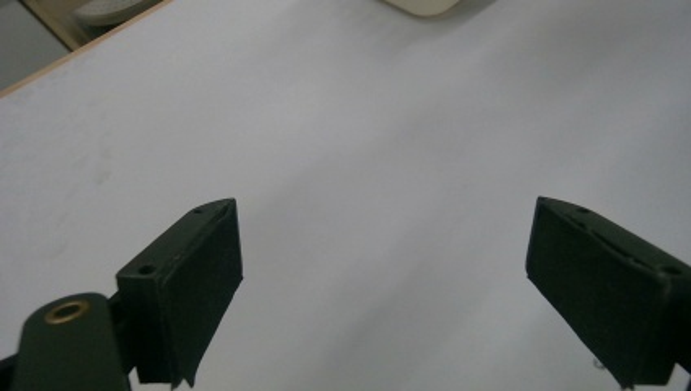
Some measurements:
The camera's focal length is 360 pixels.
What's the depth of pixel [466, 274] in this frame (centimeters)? 16.5 cm
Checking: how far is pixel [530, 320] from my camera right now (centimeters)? 15.0 cm
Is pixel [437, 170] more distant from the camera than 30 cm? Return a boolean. False
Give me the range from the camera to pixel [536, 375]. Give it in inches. 5.5 in
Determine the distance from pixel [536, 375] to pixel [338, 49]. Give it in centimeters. 23.8 cm
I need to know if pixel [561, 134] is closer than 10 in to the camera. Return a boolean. True
